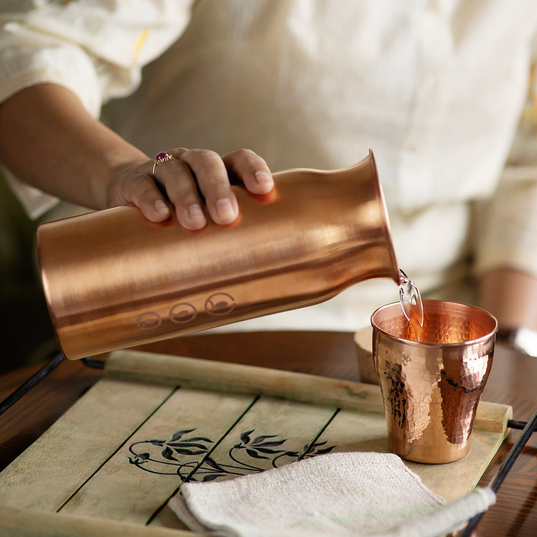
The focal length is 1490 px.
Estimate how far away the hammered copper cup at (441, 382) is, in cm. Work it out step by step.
Opposite edges: (433, 299), (433, 463)
Physical span ≈ 10.6 cm
Span in pixels = 463 - 299 = 164 px
Distance = focal length × physical span / span in pixels = 1490 × 10.6 / 164 = 96.3 cm
